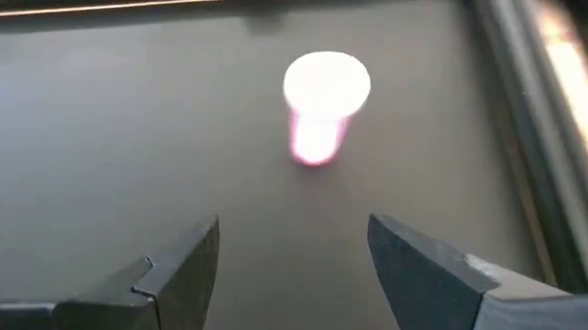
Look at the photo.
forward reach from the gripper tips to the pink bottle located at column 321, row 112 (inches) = 0.8
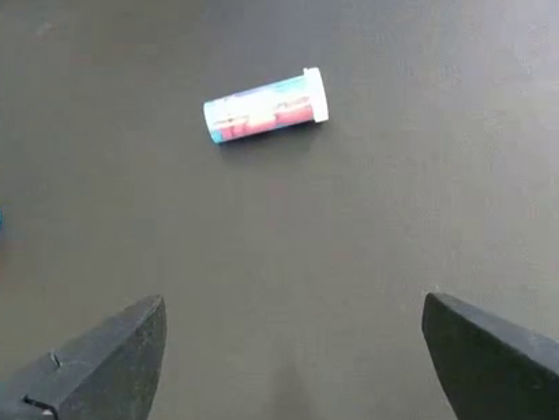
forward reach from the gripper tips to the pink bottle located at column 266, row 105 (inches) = 5.7
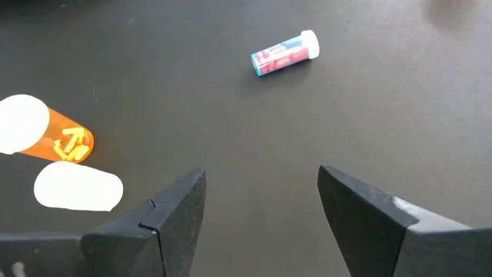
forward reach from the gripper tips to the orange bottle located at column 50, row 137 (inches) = 3.5
